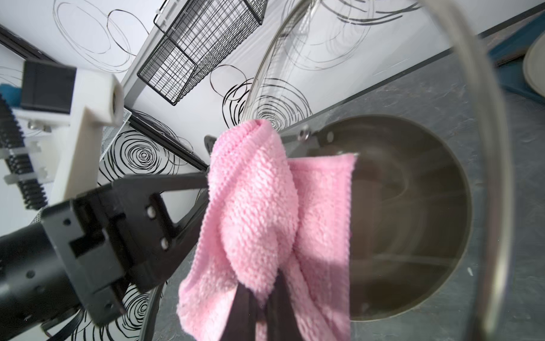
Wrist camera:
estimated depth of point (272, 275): 78 mm
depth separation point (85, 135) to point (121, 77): 502 mm
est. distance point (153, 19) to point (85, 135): 462 mm
